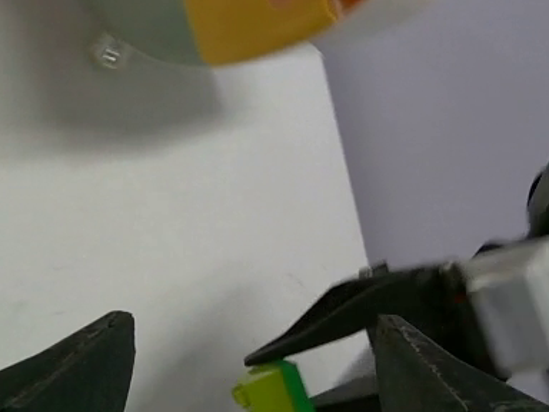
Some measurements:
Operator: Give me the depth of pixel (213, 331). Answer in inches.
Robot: Around 17.6 inches.
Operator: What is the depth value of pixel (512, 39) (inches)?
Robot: Estimated at 28.5 inches.
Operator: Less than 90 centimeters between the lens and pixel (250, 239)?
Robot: yep
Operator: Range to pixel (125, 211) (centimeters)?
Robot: Somewhere near 38.6 centimeters.
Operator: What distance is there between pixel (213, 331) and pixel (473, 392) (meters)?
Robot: About 0.374 meters, straight-line.
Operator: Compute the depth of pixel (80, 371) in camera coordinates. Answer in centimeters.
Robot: Roughly 10.7 centimeters.
